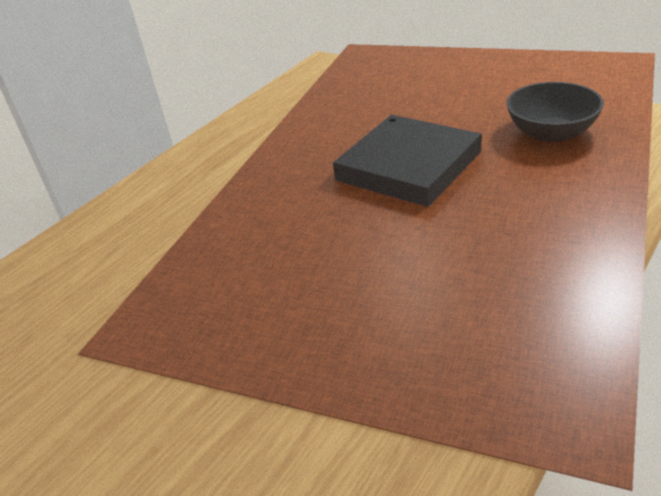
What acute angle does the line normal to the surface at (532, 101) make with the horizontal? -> Approx. 31 degrees
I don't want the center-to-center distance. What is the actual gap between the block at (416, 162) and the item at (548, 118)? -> Approx. 0.04m
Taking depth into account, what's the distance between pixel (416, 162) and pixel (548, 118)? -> Approx. 0.18m
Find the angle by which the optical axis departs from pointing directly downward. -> Approx. 52 degrees
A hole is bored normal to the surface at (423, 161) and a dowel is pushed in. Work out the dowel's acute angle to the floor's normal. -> Approx. 0 degrees
